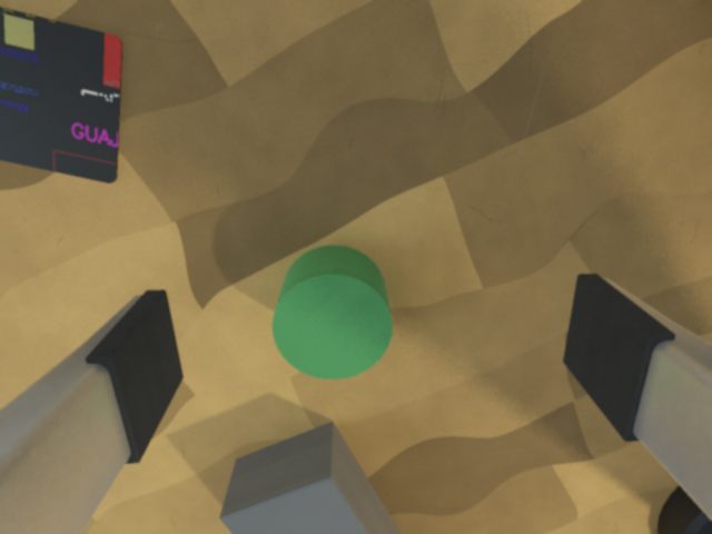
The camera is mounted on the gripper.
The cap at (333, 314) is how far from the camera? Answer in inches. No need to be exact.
~7 inches
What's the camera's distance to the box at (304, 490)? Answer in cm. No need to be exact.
~20 centimetres
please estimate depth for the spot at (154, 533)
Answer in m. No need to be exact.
~0.26 metres
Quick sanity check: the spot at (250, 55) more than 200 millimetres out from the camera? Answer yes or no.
no
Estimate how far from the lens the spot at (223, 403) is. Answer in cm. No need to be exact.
~23 centimetres
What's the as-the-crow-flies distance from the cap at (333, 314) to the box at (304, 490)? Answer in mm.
~84 millimetres
